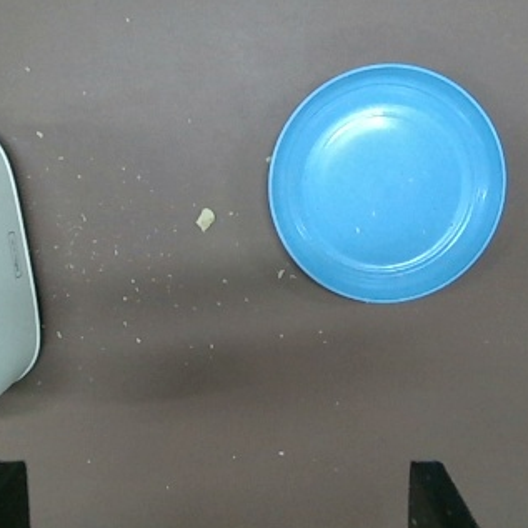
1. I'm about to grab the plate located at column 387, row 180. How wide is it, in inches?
My estimate is 7.8 inches.
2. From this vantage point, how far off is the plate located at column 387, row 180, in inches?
It's roughly 21.6 inches from the lens.
